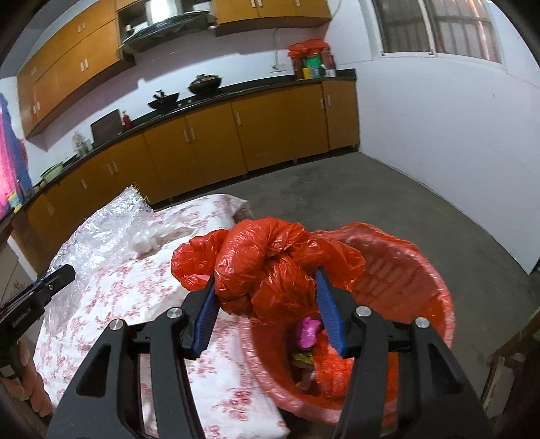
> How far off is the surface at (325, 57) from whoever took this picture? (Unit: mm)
1594 mm
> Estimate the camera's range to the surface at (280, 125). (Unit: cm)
162.7 cm
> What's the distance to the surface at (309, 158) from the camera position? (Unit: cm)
194.0 cm
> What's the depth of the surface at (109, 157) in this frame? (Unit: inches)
52.7 in
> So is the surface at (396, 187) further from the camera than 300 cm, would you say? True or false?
false
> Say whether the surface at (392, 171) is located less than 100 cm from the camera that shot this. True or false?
false
